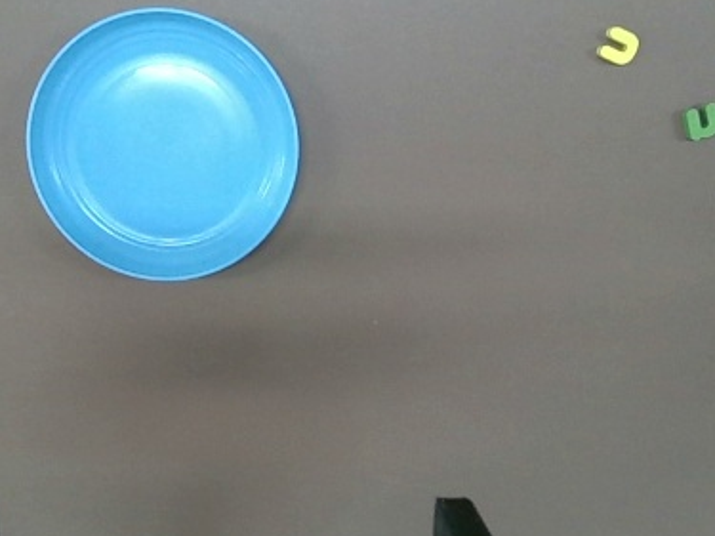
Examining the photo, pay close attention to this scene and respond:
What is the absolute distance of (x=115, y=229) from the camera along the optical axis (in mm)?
542

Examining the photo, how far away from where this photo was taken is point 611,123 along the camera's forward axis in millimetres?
573

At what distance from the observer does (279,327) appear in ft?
1.925

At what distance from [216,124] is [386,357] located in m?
0.228

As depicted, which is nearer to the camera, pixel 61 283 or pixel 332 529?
pixel 61 283

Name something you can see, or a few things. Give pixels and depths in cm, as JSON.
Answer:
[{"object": "blue plate", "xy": [161, 144], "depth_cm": 53.1}]

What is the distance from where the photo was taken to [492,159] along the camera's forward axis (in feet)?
1.871

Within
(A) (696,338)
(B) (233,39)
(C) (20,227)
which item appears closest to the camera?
(B) (233,39)

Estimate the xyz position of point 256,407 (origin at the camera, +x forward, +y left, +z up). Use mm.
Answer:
(603, 83, -113)

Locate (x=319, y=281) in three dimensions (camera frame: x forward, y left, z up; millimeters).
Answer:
(580, 31, -10)

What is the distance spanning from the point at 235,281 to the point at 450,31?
0.809ft

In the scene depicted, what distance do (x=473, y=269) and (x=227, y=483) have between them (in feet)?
0.882

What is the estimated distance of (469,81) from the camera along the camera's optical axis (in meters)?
0.553

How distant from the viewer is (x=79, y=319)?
0.567m

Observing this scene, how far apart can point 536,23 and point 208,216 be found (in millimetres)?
278

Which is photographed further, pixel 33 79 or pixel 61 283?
pixel 61 283

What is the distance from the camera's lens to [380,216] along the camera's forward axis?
1.877 ft

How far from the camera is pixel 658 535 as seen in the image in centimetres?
67.3
